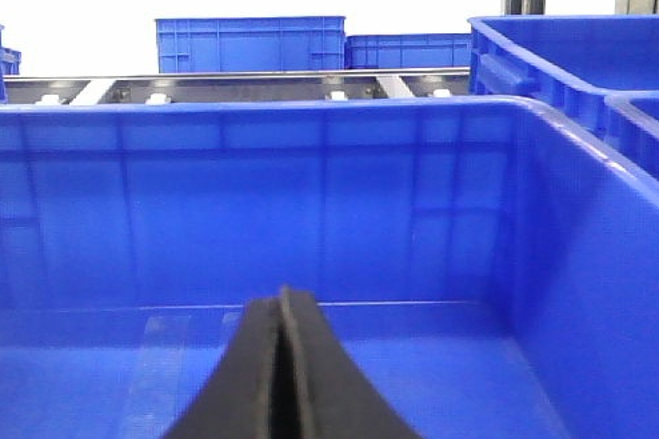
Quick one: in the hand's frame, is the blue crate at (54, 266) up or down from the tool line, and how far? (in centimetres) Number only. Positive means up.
-16.9
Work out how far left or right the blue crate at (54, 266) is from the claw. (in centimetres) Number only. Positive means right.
-16.3
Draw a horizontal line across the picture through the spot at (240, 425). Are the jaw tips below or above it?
above
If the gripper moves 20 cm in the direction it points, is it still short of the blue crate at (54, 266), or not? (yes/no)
yes
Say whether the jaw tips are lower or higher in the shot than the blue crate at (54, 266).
lower
